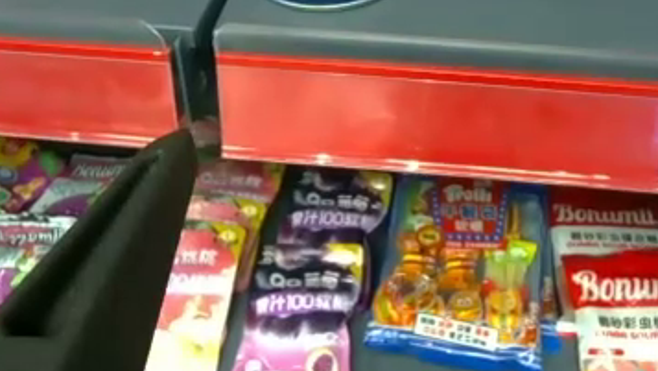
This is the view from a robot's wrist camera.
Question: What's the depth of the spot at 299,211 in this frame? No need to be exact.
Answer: Approx. 653 mm.

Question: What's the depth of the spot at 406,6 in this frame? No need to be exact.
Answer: Approx. 226 mm.

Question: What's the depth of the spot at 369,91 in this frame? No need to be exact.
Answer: Approx. 215 mm.

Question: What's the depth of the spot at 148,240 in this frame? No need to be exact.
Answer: Approx. 104 mm.

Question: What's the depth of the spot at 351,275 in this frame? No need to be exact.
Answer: Approx. 596 mm.

